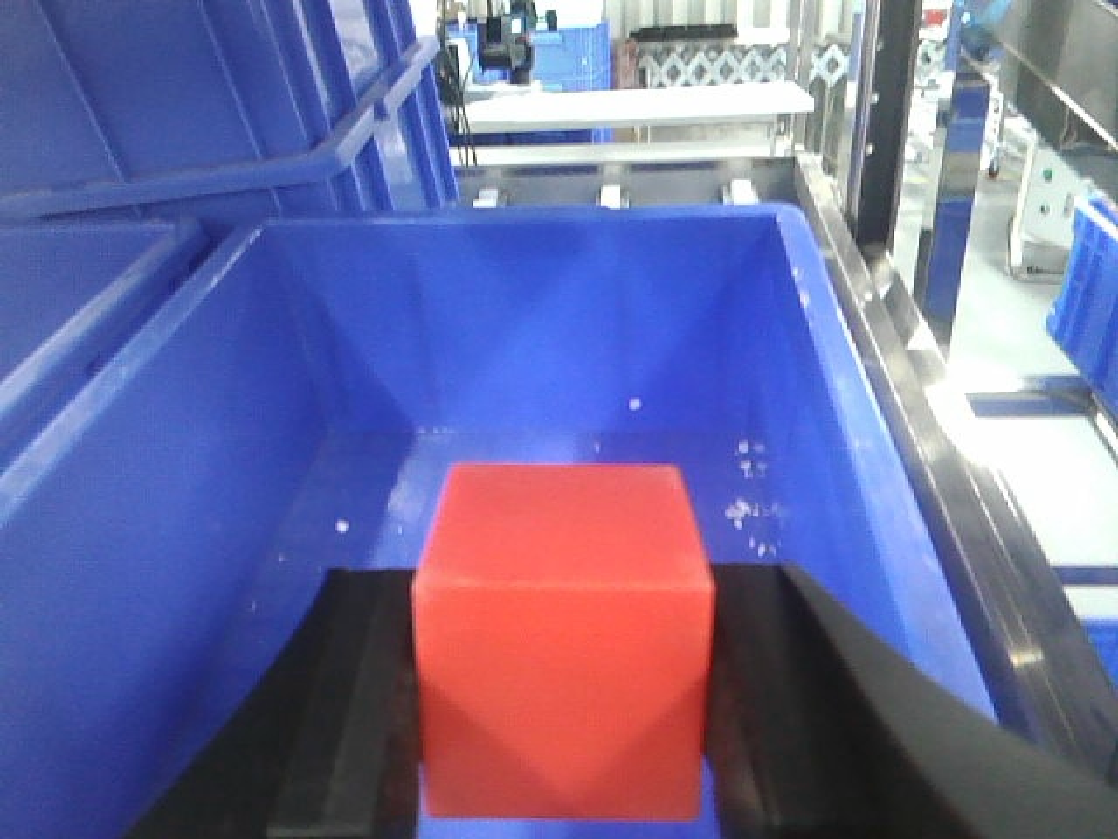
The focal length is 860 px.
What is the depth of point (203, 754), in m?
0.084
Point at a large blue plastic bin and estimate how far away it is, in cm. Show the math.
Location: (1085, 310)
Opposite edges: (1083, 201), (1083, 376)
Span in pixels = 376 - 201 = 175 px
Physical span ≈ 18.5 cm
Depth = focal length * physical span / span in pixels = 860 * 18.5 / 175 = 90.9 cm
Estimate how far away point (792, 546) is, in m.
0.472
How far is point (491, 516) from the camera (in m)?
0.116
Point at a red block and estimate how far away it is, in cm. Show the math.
Location: (565, 593)
Opposite edges: (416, 642), (710, 642)
Span in pixels = 710 - 416 = 294 px
Physical span ≈ 3.5 cm
Depth = focal length * physical span / span in pixels = 860 * 3.5 / 294 = 10.2 cm
